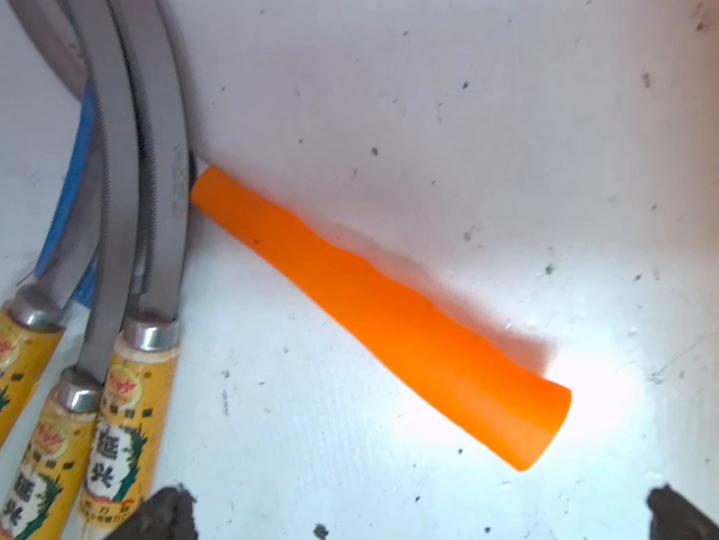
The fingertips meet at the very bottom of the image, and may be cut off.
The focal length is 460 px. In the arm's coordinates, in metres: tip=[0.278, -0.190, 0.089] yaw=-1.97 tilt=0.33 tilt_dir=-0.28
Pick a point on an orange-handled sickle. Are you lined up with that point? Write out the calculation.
Orange-handled sickle: pixel (502, 402)
Spot straight below the gripper: (415, 385)
Error right in the picture ≈ 0.028 m
Error up in the picture ≈ -0.003 m
Picture right, in the arm's axes = (cos(yaw), sin(yaw)) = (cos(-1.97), sin(-1.97)) = (-0.389, -0.921)
Picture up, in the arm's axes = (-sin(yaw), cos(yaw)) = (0.921, -0.389)
Move = error right × picture right + error up × picture up = 0.028 × (-0.389, -0.921) + (-0.003) × (0.921, -0.389) = (-0.014, -0.025) m
Goal = tip + move = (0.278, -0.190) + (-0.014, -0.025) = (0.264, -0.215) m
Length of the move = √((-0.014)² + (-0.025)²) = 0.029 m
Lined up (within 0.02 m)? 0.029 ≥ 0.02, so no
